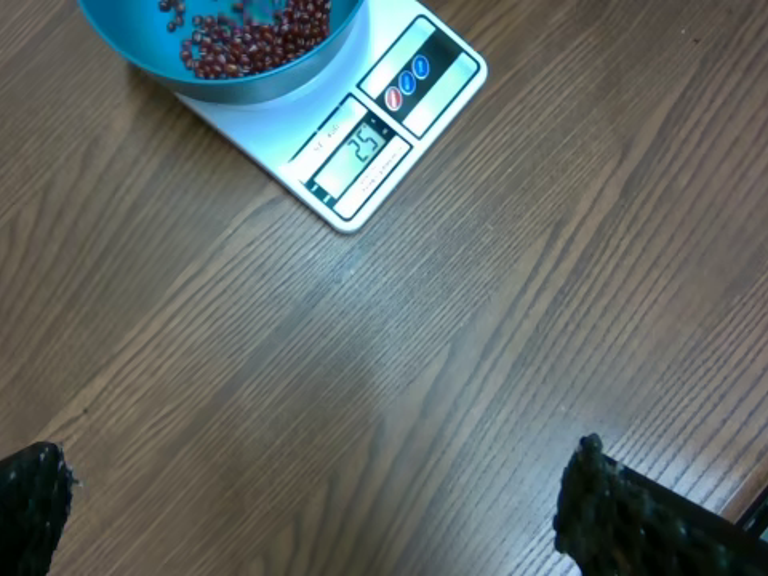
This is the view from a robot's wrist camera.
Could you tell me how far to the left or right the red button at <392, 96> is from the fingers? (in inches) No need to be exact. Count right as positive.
2

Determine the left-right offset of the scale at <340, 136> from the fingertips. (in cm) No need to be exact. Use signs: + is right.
1

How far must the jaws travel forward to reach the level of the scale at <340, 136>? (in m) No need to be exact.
0.28

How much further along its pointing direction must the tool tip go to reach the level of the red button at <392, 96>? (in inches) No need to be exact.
12

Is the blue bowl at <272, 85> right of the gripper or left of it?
left

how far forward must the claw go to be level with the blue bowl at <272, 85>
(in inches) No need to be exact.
9

